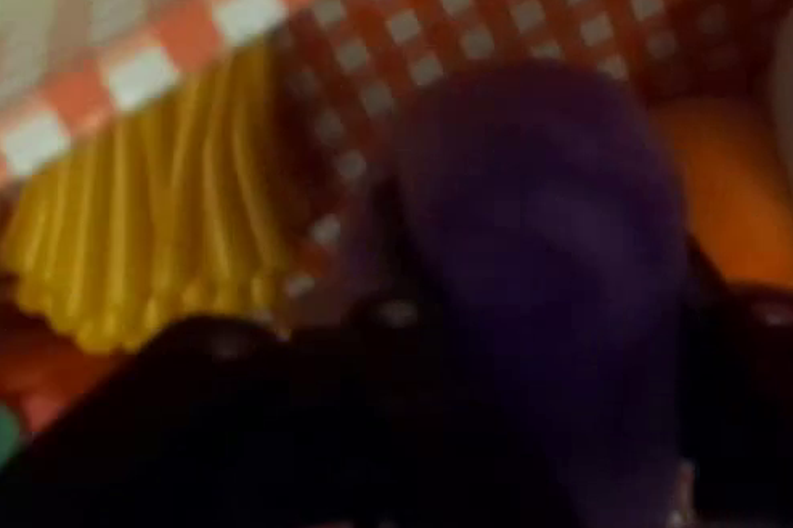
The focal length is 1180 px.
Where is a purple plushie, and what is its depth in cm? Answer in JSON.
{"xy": [527, 161], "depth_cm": 13.7}
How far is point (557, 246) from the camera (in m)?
0.131
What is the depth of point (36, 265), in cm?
19.4
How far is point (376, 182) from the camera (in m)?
0.158
